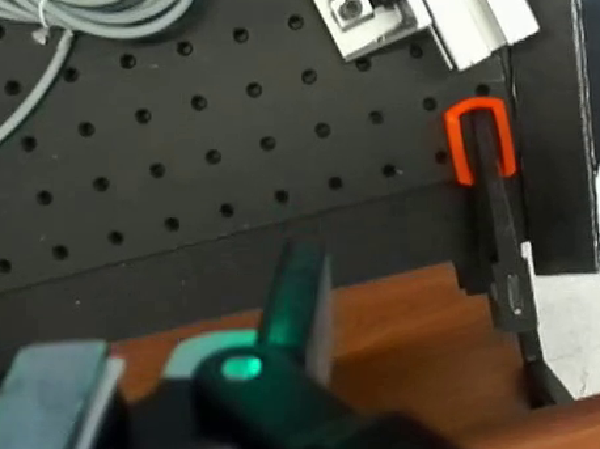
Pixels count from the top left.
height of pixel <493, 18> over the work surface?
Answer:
Approx. 29 mm
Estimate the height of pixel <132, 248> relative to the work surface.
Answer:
Approx. 0 mm
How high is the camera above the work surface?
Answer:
Approx. 446 mm
